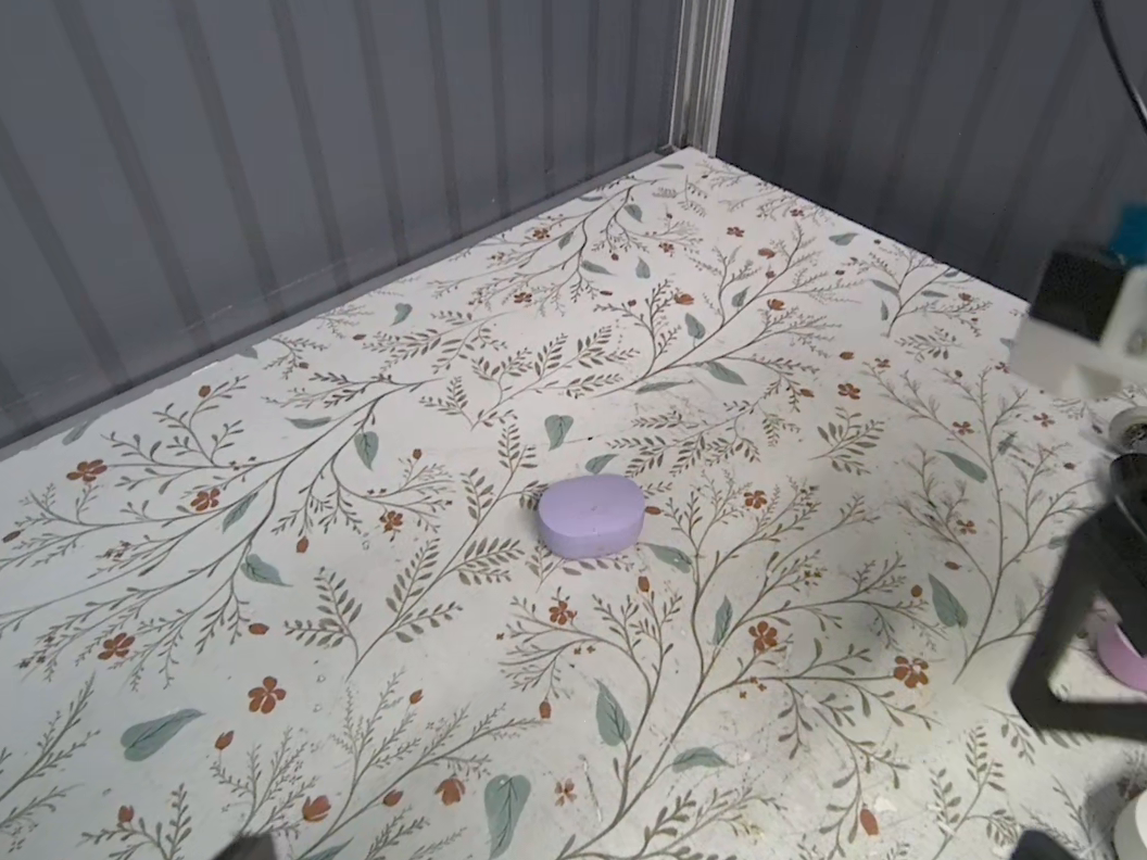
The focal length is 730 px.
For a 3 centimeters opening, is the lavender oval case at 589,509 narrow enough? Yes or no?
no
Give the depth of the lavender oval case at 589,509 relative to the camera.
about 40.1 centimeters
